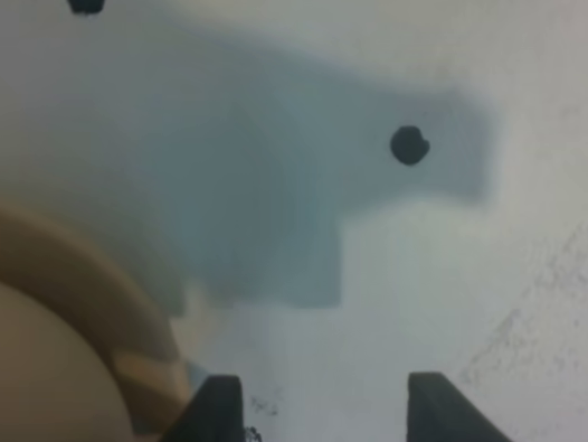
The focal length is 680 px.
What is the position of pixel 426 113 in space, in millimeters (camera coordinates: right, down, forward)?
(29, -24, 149)

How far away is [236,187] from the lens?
0.15 metres

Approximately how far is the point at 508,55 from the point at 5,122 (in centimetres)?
10.8

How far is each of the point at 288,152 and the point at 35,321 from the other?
65 mm

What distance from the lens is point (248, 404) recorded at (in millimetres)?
173

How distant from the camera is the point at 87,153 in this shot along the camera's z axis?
14.9 centimetres

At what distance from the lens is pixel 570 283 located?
16.4 cm

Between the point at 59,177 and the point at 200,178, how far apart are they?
30 millimetres

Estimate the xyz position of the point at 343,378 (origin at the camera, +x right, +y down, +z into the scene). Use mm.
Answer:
(13, 40, 172)

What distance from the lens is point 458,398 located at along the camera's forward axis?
0.348 feet

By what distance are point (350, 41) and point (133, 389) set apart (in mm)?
92

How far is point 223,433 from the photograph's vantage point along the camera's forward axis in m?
0.10

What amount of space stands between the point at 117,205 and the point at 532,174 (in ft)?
0.31

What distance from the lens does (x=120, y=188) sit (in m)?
0.15

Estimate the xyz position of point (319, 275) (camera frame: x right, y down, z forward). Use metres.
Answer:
(0.006, 0.013, 0.162)

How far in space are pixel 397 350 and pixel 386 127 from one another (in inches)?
2.25

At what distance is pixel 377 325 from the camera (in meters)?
0.17

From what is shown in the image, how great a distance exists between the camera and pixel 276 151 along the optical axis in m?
0.15

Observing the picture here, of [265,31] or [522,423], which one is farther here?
[522,423]

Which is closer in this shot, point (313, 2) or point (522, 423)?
point (313, 2)
